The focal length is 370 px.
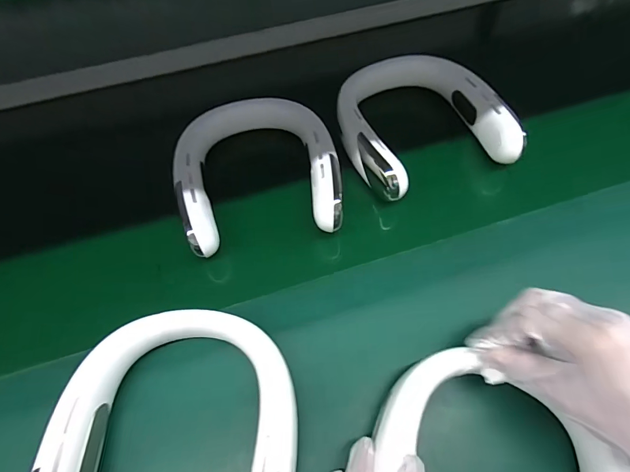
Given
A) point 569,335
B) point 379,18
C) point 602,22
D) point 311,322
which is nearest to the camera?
point 569,335

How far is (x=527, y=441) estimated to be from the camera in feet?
0.989

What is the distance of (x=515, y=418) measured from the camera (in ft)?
1.016

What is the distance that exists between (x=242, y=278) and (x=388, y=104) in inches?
12.51

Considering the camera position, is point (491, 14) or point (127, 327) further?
point (491, 14)

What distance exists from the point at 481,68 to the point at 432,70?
3.725 ft

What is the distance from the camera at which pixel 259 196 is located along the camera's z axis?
0.469m

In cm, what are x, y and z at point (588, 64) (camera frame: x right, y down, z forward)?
(149.5, -93.9, 209.6)

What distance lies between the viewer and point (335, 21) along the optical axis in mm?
1252

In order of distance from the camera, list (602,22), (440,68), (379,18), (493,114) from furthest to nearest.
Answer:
(602,22) > (379,18) > (440,68) > (493,114)

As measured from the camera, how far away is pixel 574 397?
0.246 m

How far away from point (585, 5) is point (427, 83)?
1.655 metres

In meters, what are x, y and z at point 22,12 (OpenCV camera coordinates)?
(-0.672, -0.510, 0.879)

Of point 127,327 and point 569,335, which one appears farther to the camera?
point 127,327

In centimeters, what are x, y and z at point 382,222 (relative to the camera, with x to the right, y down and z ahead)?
(8.4, -1.7, 46.8)

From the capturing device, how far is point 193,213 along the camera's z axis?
1.237 ft

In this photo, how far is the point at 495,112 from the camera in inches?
17.71

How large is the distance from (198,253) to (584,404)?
1.112 feet

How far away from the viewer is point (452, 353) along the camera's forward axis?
11.92 inches

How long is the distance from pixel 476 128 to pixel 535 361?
0.306m

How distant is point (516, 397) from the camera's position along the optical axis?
0.314 m

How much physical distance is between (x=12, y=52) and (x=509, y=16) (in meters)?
1.916

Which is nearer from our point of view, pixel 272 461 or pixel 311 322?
pixel 272 461
